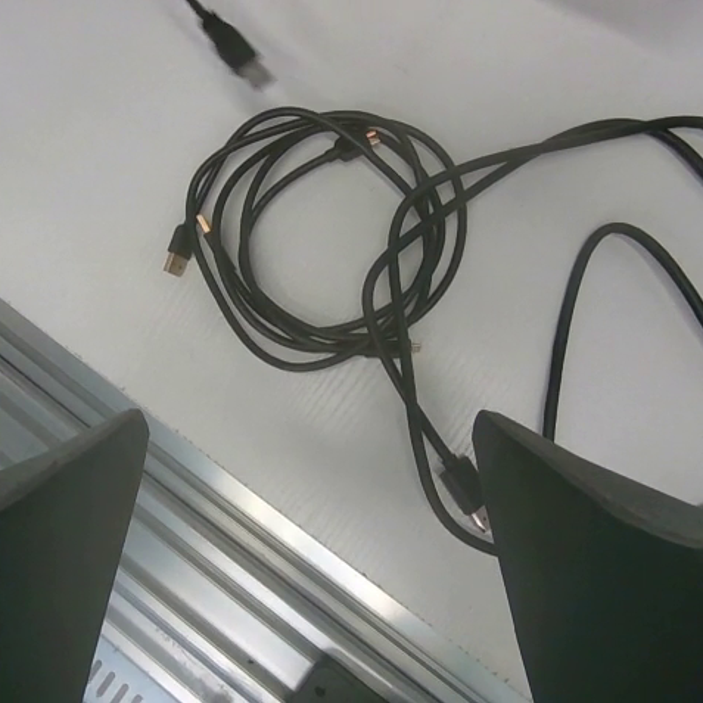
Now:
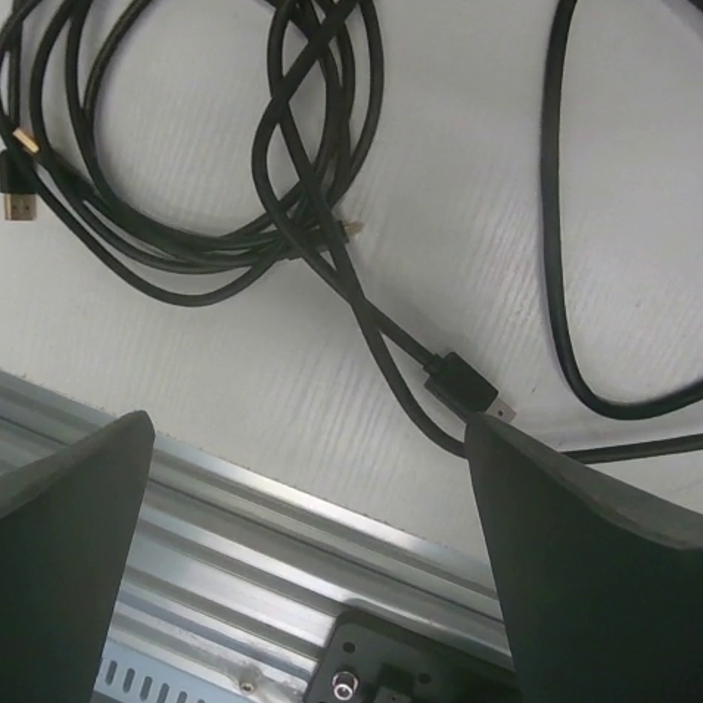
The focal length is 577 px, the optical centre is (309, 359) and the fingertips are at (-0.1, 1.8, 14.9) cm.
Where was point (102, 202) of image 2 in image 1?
[239, 279]
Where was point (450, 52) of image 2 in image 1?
[506, 257]
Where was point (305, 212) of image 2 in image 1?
[389, 326]
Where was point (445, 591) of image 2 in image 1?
[404, 665]
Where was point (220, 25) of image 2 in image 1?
[361, 194]
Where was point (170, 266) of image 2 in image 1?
[274, 336]
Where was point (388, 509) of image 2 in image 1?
[384, 574]
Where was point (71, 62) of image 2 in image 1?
[255, 184]
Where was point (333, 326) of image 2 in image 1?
[383, 415]
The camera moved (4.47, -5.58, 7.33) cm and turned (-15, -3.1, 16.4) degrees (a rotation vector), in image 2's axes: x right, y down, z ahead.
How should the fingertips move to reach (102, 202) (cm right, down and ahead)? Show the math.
In image 1: (239, 279)
Lens distortion: small
Corrected for the turn = (239, 279) rotated by (15, 3.1, -16.4) degrees = (223, 139)
Disparity in x = 223 - 102 = 121 px
Pixels from centre = 223 - 309 = -86 px
Depth = (focal length · move right - pixels from centre · move ahead) / disparity = (577 · 4.47 - (-86) · 7.33) / 121 = (2579.19 - (-630.38)) / 121 = 3209.57 / 121 = 26.5 cm
Right of the camera = (x - centre x) · depth / focal length = (102 - 309) · 26.5 / 577 = -9.5 cm
Down from the camera = (y - centre y) · depth / focal length = (202 - 359) · 26.5 / 577 = -7.2 cm
From the fingertips = (right, down, depth) - fingertips = (-9.5, -7.2, 26.5) - (-0.1, 1.8, 14.9) = (-9.4, -9.0, 11.6) cm
Between the fingers? no
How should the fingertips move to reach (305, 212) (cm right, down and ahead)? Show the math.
In image 1: (389, 326)
Lens distortion: small
Corrected for the turn = (389, 326) rotated by (15, 3.1, -16.4) degrees = (390, 142)
Disparity in x = 390 - 305 = 85 px
Pixels from centre = 390 - 309 = 81 px
Depth = (focal length · move right - pixels from centre · move ahead) / disparity = (577 · 4.47 - 81 · 7.33) / 85 = (2579.19 - 593.73) / 85 = 1985.46 / 85 = 23.4 cm
Right of the camera = (x - centre x) · depth / focal length = (305 - 309) · 23.4 / 577 = -0.2 cm
Down from the camera = (y - centre y) · depth / focal length = (212 - 359) · 23.4 / 577 = -6.0 cm
From the fingertips = (right, down, depth) - fingertips = (-0.2, -6.0, 23.4) - (-0.1, 1.8, 14.9) = (-0.1, -7.8, 8.5) cm
Between the fingers? no
